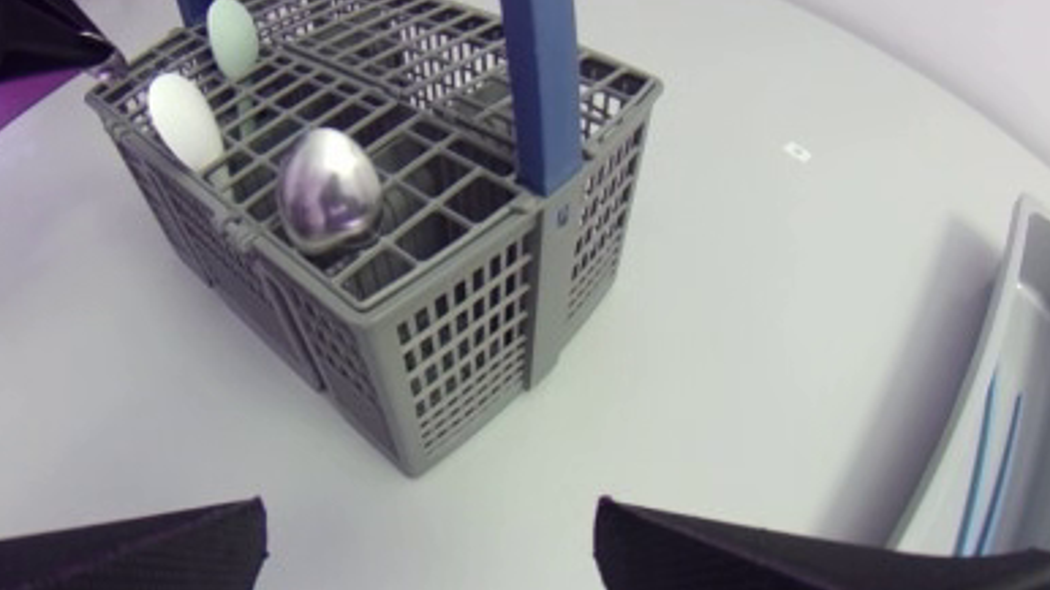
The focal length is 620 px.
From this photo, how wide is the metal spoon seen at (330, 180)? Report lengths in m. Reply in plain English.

The metal spoon seen at (330, 180) has a width of 0.027 m.

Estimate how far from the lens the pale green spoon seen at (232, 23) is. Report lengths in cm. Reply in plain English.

Along the camera's viewing axis, the pale green spoon seen at (232, 23) is 21.2 cm out.

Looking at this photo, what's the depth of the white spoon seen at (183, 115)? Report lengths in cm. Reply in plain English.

The z-distance from the camera to the white spoon seen at (183, 115) is 18.0 cm.

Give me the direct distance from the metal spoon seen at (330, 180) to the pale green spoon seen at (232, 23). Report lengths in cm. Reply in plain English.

The segment joining the metal spoon seen at (330, 180) and the pale green spoon seen at (232, 23) has a length of 11.9 cm.

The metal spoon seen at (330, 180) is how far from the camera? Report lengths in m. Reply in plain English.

The z-distance from the camera to the metal spoon seen at (330, 180) is 0.153 m.

